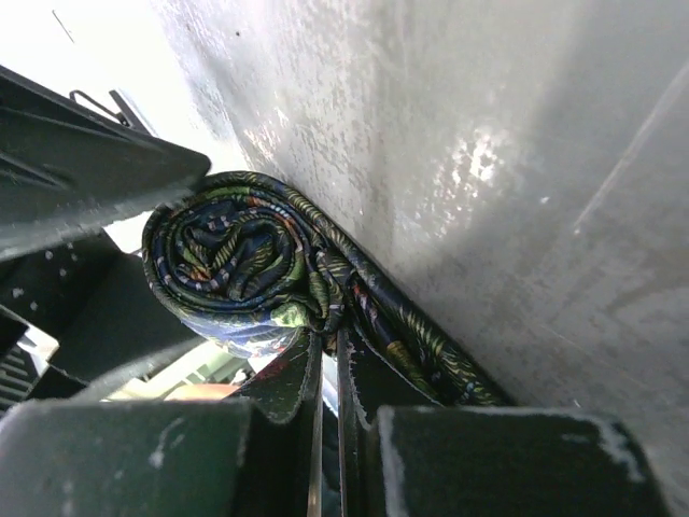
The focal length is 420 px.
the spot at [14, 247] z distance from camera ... 4 inches
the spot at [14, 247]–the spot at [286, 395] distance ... 3 inches
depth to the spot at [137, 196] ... 4 inches
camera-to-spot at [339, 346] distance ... 4 inches
